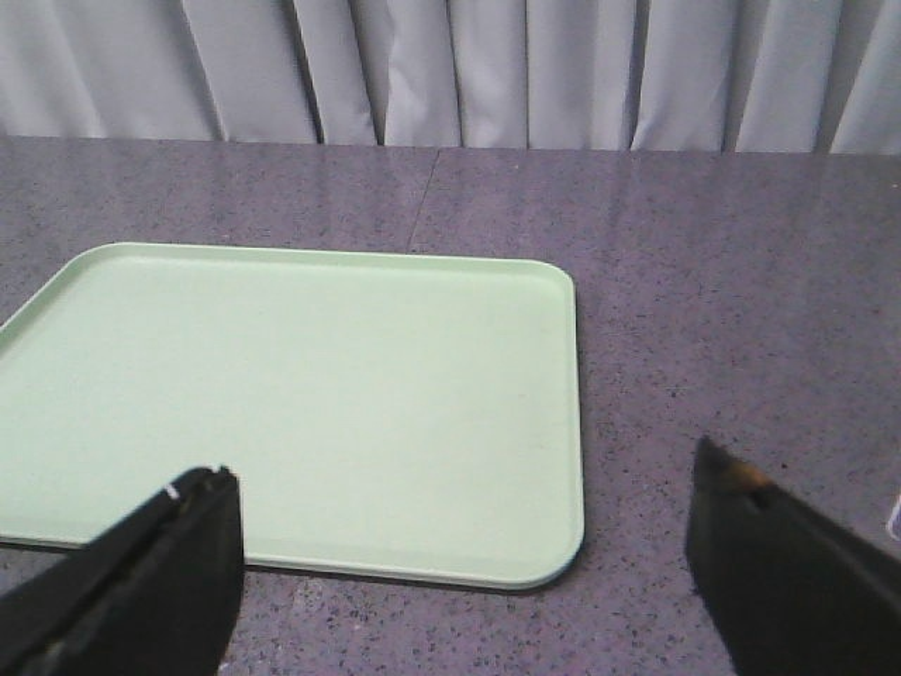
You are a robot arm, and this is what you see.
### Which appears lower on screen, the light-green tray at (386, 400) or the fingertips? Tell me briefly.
In the 2D image, the fingertips appear lower than the light-green tray at (386, 400).

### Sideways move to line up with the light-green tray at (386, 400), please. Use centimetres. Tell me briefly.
My estimate is 4.0 cm to the left.

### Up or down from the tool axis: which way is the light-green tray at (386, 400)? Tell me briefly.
Move the gripper down.

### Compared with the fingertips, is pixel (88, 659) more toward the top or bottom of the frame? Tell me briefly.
Pixel (88, 659) is nearer the bottom of the frame than the fingertips.

